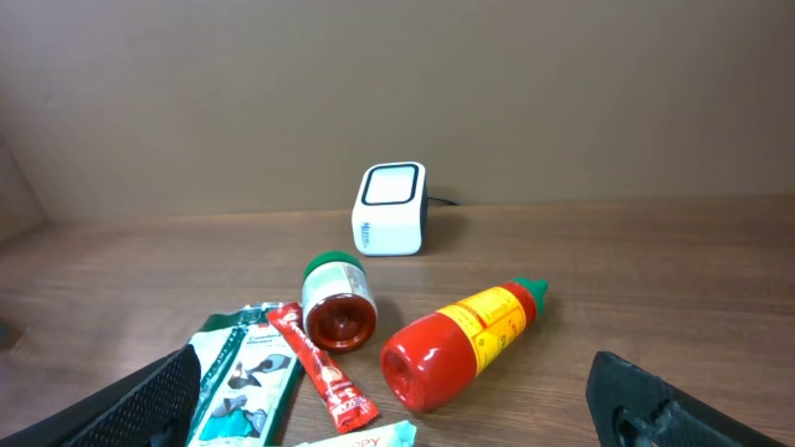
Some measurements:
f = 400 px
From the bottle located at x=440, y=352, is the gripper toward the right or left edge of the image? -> Left
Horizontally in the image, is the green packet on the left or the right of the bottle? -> Left
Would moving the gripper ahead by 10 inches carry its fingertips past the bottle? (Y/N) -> Y
